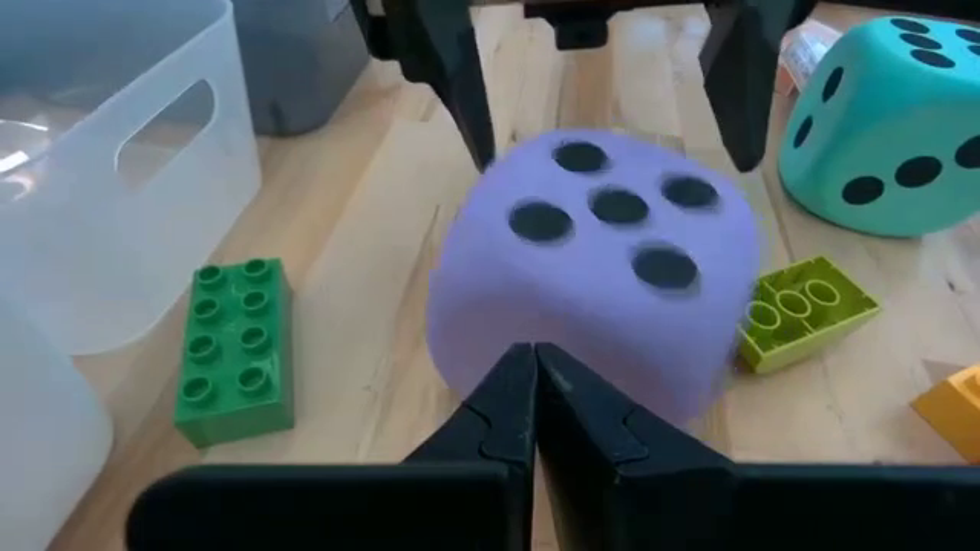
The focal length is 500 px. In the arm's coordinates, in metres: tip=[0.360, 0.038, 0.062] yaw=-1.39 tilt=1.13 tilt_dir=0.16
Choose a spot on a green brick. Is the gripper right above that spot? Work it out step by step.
Green brick: at (235, 345)
Spot straight below the gripper: (514, 493)
Error right in the image ≈ -0.095 m
Error up in the image ≈ 0.037 m
Image right, in the arm's axes = (cos(yaw), sin(yaw)) = (cos(-1.39), sin(-1.39)) = (0.180, -0.984)
Image up, in the arm's axes = (-sin(yaw), cos(yaw)) = (0.984, 0.180)
Move = error right × image right + error up × image up = -0.095 × (0.180, -0.984) + 0.037 × (0.984, 0.180) = (0.019, 0.100) m
New position = tip + move = (0.360, 0.038) + (0.019, 0.100) = (0.379, 0.138) m
Distance to move = √(0.019² + 0.100²) = 0.102 m
Lined up (within 0.02 m)? 0.102 ≥ 0.02, so no
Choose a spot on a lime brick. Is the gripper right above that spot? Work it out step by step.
Lime brick: at (797, 311)
Spot straight below the gripper: (514, 493)
Error right in the image ≈ 0.115 m
Error up in the image ≈ 0.067 m
Image right, in the arm's axes = (cos(yaw), sin(yaw)) = (cos(-1.39), sin(-1.39)) = (0.180, -0.984)
Image up, in the arm's axes = (-sin(yaw), cos(yaw)) = (0.984, 0.180)
Move = error right × image right + error up × image up = 0.115 × (0.180, -0.984) + 0.067 × (0.984, 0.180) = (0.087, -0.101) m
New position = tip + move = (0.360, 0.038) + (0.087, -0.101) = (0.447, -0.063) m
Distance to move = √(0.087² + (-0.101)²) = 0.133 m
Lined up (within 0.02 m)? 0.133 ≥ 0.02, so no
